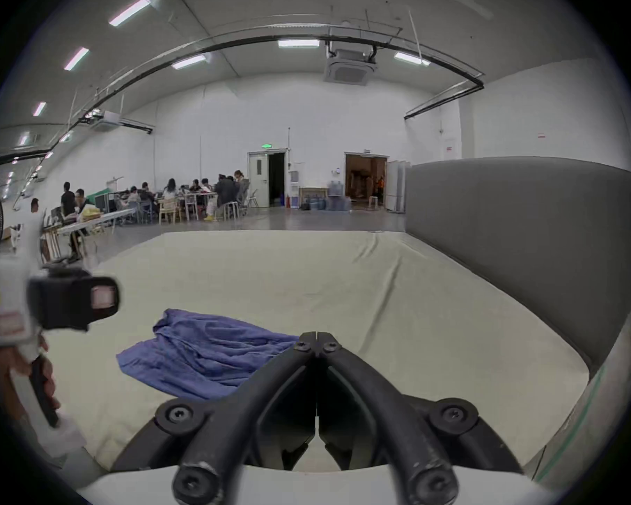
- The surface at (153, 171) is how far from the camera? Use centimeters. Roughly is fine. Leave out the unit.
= 611
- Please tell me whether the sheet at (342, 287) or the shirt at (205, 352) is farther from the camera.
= sheet
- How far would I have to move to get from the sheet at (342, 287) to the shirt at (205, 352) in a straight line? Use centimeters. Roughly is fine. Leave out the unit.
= 45
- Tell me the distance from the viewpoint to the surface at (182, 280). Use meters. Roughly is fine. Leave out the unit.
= 0.65
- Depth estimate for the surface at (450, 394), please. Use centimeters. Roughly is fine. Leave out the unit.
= 24
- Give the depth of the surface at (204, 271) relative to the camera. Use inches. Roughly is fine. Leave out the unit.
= 29
